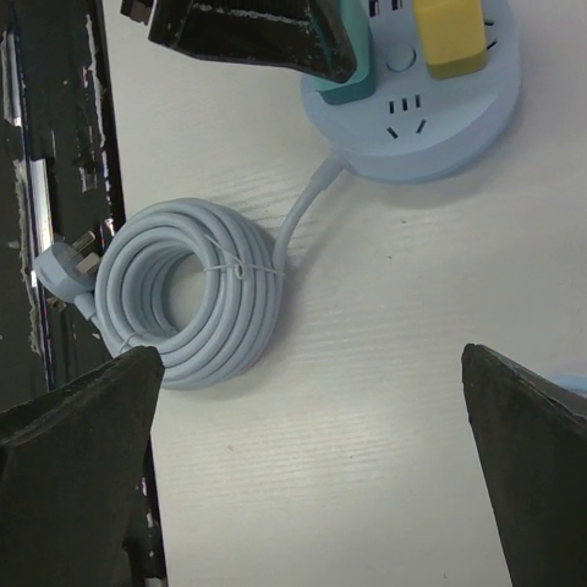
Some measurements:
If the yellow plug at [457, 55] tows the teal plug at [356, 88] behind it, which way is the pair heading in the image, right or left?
Right
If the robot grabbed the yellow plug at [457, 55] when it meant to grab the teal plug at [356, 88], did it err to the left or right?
Right
